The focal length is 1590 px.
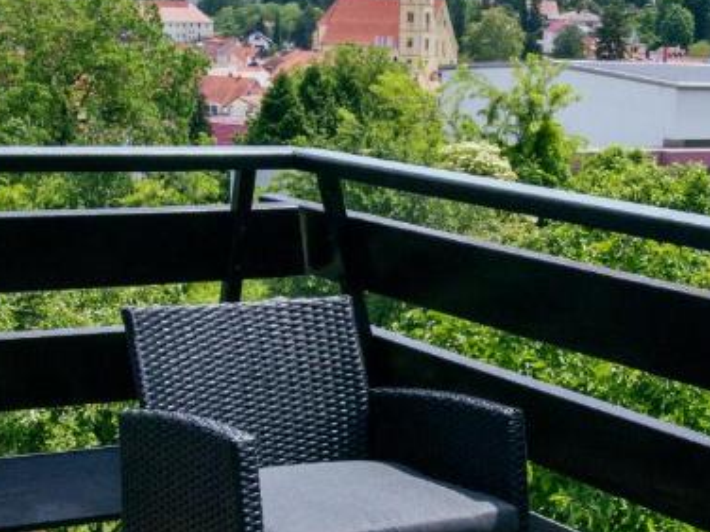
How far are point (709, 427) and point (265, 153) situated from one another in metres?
5.68

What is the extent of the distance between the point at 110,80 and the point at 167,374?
5371 cm

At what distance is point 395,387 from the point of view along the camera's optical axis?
3.86m

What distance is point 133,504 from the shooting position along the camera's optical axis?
10.8 ft

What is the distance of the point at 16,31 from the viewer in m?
55.7

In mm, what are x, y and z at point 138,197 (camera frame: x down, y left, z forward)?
(-1444, 4598, 35397)

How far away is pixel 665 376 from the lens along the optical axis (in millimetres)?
3215

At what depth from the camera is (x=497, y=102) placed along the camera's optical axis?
98.8 feet

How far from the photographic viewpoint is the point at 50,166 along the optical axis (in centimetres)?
424

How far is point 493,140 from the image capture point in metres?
30.1

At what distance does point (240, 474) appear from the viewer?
2.92m

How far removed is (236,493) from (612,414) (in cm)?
88

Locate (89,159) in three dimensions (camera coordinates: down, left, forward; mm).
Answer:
(-265, 664, 4190)

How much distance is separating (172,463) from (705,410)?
252 inches

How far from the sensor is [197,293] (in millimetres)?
24508

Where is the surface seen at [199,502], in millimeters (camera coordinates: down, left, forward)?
(450, 294, 3052)

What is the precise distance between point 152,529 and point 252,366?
1.76 feet
